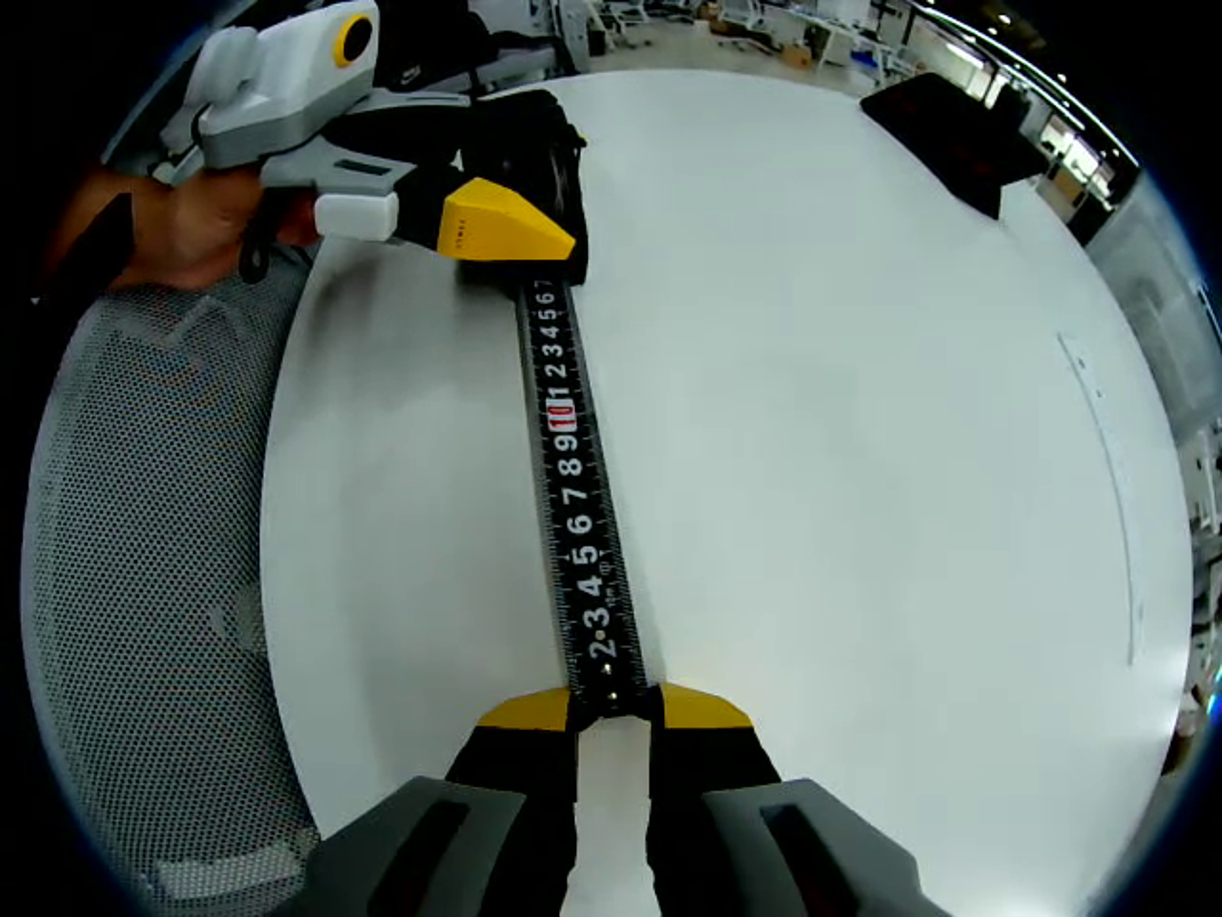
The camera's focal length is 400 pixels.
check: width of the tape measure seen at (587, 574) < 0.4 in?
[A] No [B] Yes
A
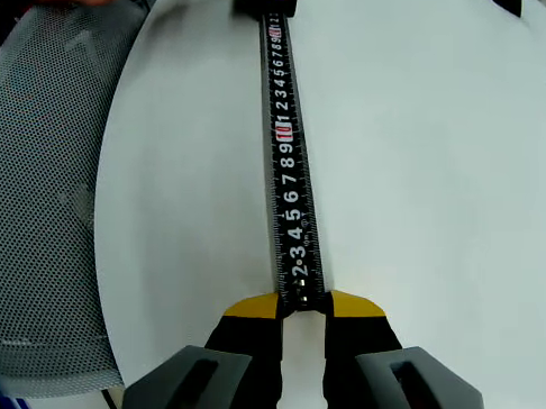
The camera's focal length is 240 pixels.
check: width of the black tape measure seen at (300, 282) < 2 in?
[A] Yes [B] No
A
